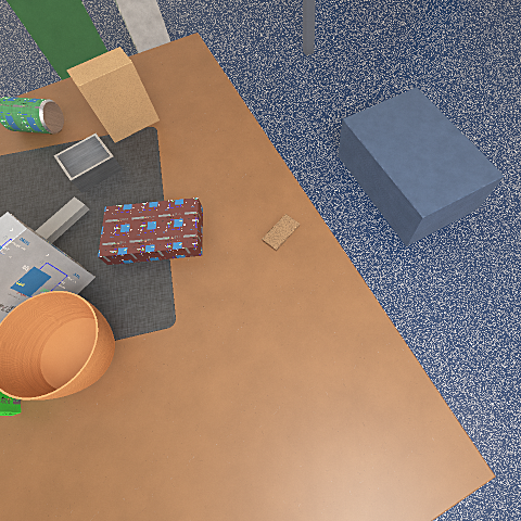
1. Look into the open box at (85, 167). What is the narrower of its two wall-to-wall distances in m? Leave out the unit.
0.076
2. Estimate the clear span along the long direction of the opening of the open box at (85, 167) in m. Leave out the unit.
0.088
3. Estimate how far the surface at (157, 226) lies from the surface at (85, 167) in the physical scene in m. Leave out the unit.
0.269
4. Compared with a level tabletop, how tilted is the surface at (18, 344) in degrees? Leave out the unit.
79
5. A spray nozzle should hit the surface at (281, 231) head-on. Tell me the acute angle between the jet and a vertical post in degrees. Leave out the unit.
1
